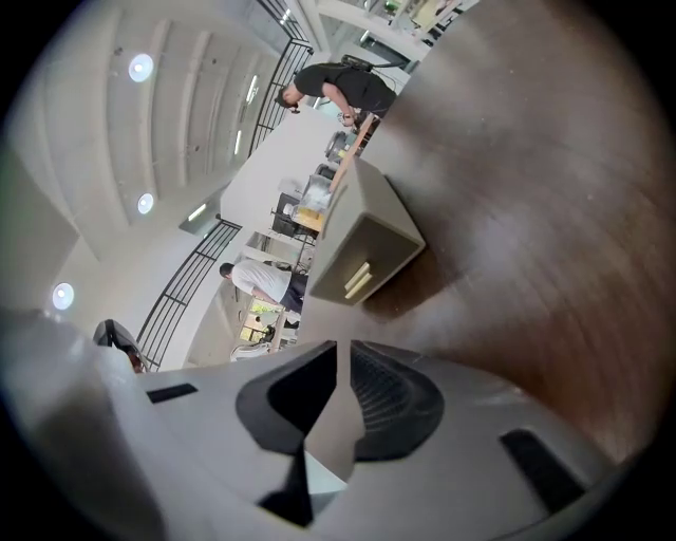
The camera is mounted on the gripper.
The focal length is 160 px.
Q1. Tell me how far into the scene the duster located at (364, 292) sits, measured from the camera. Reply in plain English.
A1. I'd need a view that shows the duster, and this one doesn't.

Q2. From the camera, how far is the spot at (281, 199)? Reply in plain English.
A2. The camera sees the spot at (281, 199) at a depth of 3.49 m.

Q3. Seen from the camera, which is farther off, the box located at (364, 238) or the spot at (207, 240)? Reply in plain English.
A3. Comparing how far the box located at (364, 238) and the spot at (207, 240) are from the camera, the farther is the spot at (207, 240).

Q4. From this vantage point, how far off is the spot at (464, 227)? Reply in plain English.
A4. The picture puts the spot at (464, 227) at a depth of 0.10 m.

